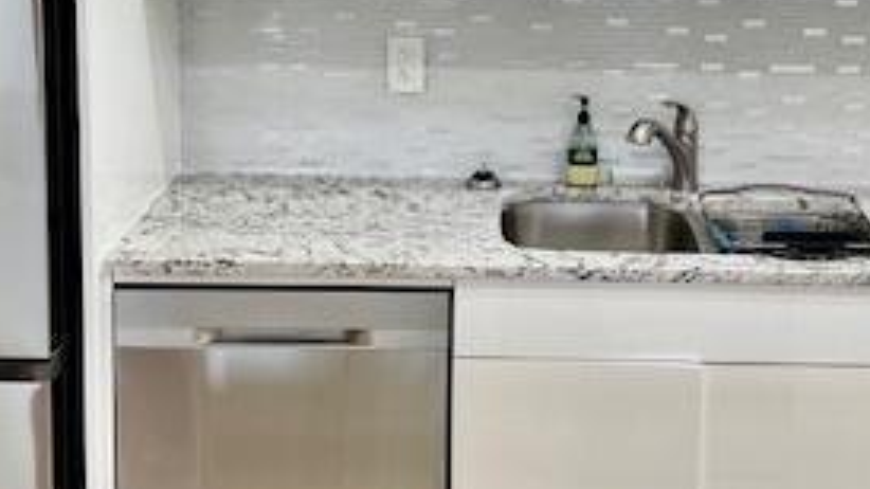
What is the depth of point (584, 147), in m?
3.068
